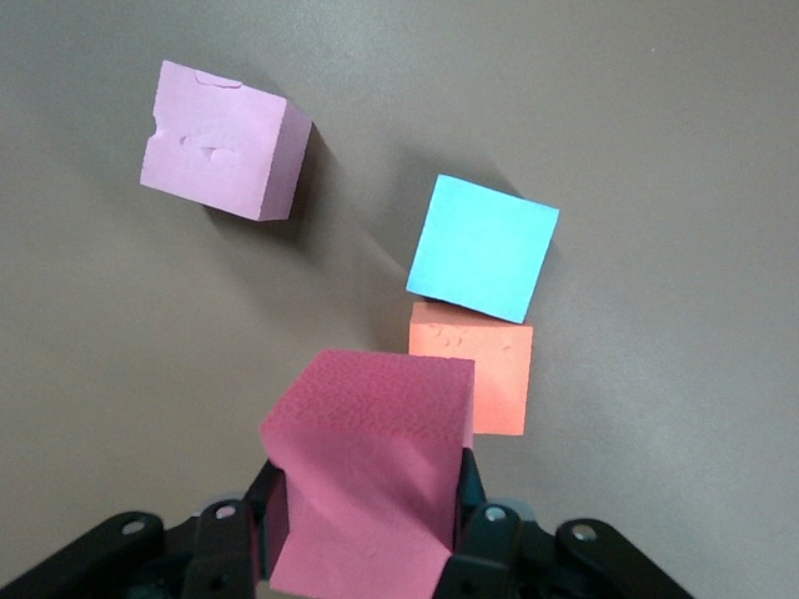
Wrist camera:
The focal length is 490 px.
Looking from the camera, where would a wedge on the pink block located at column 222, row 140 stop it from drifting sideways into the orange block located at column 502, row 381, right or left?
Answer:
Right
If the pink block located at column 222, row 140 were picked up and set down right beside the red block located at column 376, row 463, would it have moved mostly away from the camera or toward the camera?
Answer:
Toward the camera
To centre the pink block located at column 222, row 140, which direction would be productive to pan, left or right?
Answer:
Left
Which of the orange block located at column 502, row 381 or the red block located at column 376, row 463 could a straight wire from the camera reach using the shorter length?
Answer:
The red block
